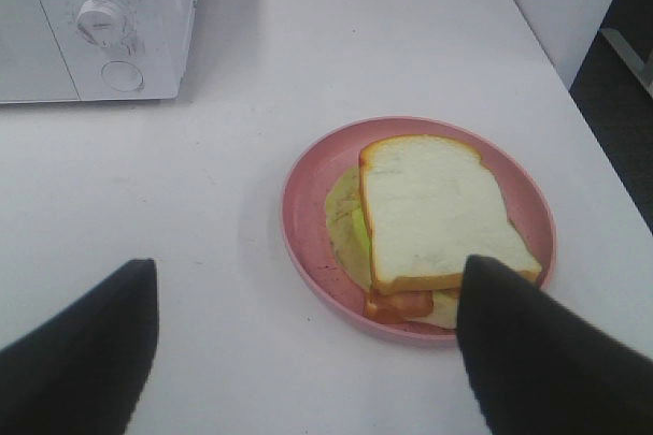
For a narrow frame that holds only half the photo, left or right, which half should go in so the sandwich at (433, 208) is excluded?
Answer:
left
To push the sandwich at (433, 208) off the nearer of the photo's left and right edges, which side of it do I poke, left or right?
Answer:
left
